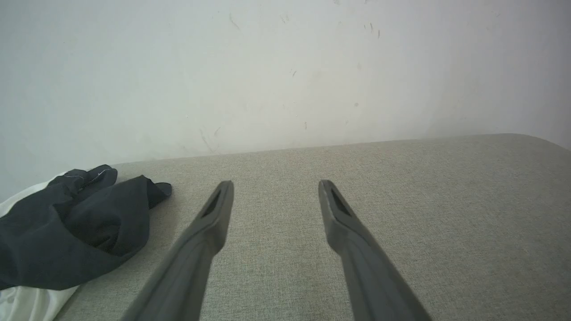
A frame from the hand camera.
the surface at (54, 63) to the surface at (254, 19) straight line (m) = 0.437
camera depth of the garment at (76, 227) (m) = 0.211
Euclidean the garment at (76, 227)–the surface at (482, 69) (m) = 0.807
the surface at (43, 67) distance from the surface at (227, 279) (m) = 0.605
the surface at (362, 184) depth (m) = 0.331
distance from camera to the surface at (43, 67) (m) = 0.447
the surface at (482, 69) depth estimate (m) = 0.521
